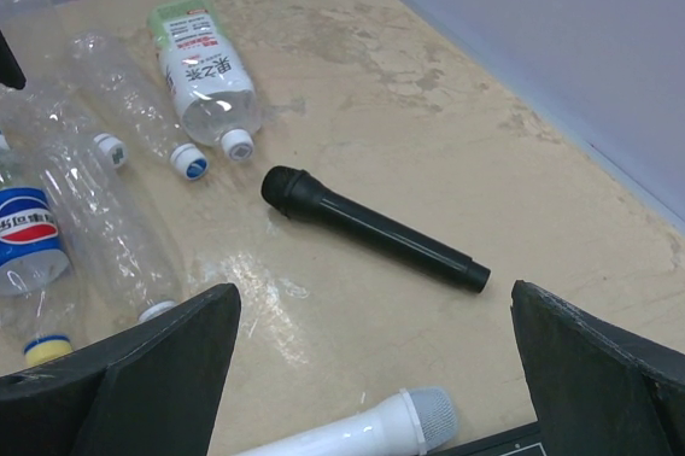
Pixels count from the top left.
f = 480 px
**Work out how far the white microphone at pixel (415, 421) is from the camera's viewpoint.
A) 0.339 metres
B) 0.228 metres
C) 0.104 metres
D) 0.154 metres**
A

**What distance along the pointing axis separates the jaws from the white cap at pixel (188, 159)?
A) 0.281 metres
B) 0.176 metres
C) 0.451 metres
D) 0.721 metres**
A

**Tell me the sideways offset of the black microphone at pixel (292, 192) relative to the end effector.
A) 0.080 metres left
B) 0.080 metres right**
A

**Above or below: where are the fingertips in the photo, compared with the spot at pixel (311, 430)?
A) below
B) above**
B

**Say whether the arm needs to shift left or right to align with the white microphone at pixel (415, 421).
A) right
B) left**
A

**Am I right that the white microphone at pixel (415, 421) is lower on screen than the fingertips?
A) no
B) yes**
B

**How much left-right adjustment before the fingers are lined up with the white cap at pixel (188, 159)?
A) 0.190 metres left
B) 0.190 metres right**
A

